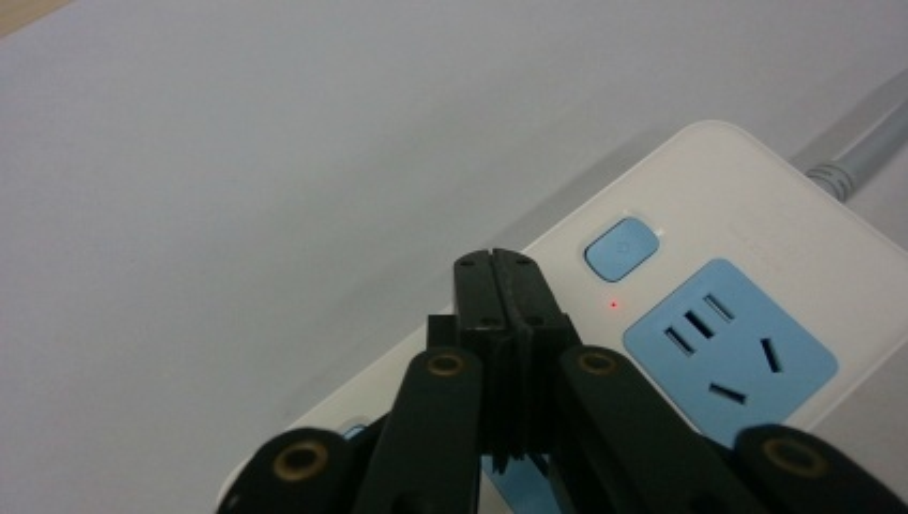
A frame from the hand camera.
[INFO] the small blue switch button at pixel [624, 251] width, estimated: 0.5 in
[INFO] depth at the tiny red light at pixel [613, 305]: 4.5 in
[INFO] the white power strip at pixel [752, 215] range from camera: 4.7 in
